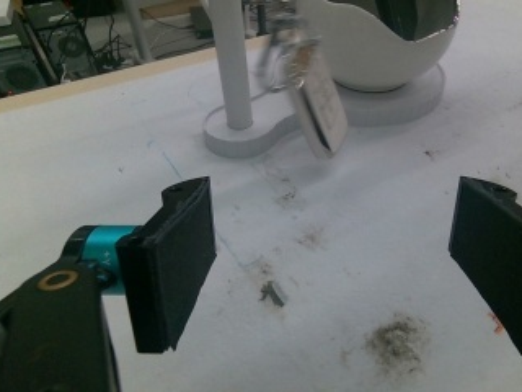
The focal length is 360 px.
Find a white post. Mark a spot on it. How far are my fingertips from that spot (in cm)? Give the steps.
Where the fingertips would meet: pixel (332, 219), depth ≈ 11.4 cm
White post: pixel (235, 106), depth ≈ 26.3 cm
Forward = object depth - fingertip depth = 26.3 - 11.4 = 14.9 cm
Right of the fingertips ≈ -5.9 cm
Down from the fingertips ≈ -7.4 cm
Total distance = √(forward² + right² + down²) = √(14.9² + (-5.9)² + (-7.4)²) = 17.7 cm
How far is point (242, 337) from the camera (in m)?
0.171
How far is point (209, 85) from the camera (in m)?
0.348
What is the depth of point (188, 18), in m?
2.172
